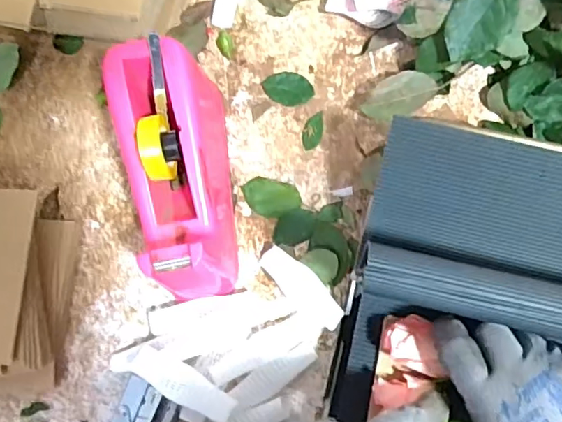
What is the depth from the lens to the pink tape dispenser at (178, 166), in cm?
46.3
